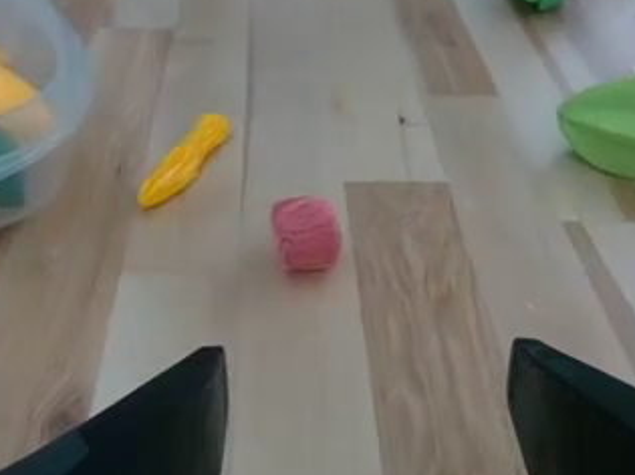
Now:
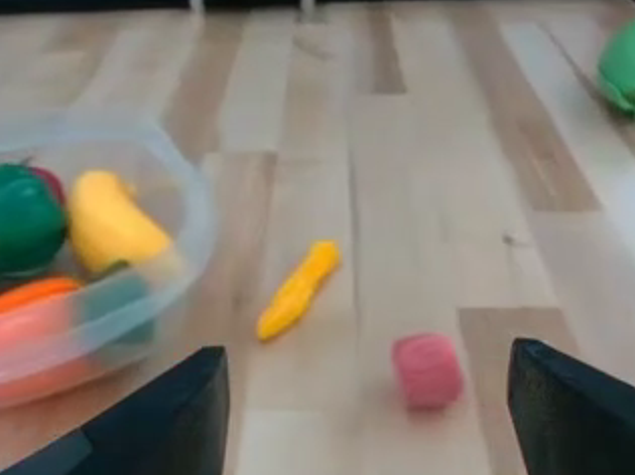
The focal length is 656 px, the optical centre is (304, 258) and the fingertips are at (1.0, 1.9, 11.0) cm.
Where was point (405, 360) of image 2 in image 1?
[282, 222]
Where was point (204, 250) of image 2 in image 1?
[77, 108]
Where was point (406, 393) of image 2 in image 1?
[283, 255]
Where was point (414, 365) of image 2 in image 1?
[291, 226]
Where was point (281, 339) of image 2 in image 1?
[163, 206]
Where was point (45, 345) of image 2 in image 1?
out of view
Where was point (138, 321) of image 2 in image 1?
[1, 175]
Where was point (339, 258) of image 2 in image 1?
[230, 131]
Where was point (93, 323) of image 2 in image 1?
out of view
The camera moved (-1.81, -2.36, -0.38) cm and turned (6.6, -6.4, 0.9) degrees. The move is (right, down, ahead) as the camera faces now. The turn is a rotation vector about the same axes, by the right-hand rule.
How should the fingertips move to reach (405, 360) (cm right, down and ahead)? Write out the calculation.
Same point in image 1: (282, 222)
Lens distortion: small
Without the rotation = (282, 222) rotated by (-6.6, 6.4, -0.9) degrees = (356, 298)
Parallax in y = 298 - 360 = -62 px
Pixels from centre = 298 - 258 = 40 px
Depth = (focal length · move down - pixels from centre · move ahead) / parallax = (656 · (-2.36) - 40 · (-0.38)) / (-62) = (-1548.16 - (-15.2)) / (-62) = -1532.96 / (-62) = 24.7 cm
Right of the camera = (x - centre x) · depth / focal length = (405 - 304) · 24.7 / 656 = 3.8 cm
Down from the camera = (y - centre y) · depth / focal length = (360 - 258) · 24.7 / 656 = 3.8 cm
From the fingertips = (right, down, depth) - fingertips = (3.8, 3.8, 24.7) - (1.0, 1.9, 11.0) = (2.8, 1.9, 13.7) cm
If I closed now, would that point be between the fingertips? no
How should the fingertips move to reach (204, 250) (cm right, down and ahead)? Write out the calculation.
Same point in image 1: (77, 108)
Lens distortion: small
Without the rotation = (77, 108) rotated by (-6.6, 6.4, -0.9) degrees = (158, 192)
Parallax in y = 192 - 250 = -58 px
Pixels from centre = 192 - 258 = -66 px
Depth = (focal length · move down - pixels from centre · move ahead) / parallax = (656 · (-2.36) - (-66) · (-0.38)) / (-58) = (-1548.16 - 25.08) / (-58) = -1573.24 / (-58) = 27.1 cm
Right of the camera = (x - centre x) · depth / focal length = (204 - 304) · 27.1 / 656 = -4.1 cm
Down from the camera = (y - centre y) · depth / focal length = (250 - 258) · 27.1 / 656 = -0.3 cm
From the fingertips = (right, down, depth) - fingertips = (-4.1, -0.3, 27.1) - (1.0, 1.9, 11.0) = (-5.1, -2.2, 16.1) cm
If I closed now, would that point be between the fingertips? no
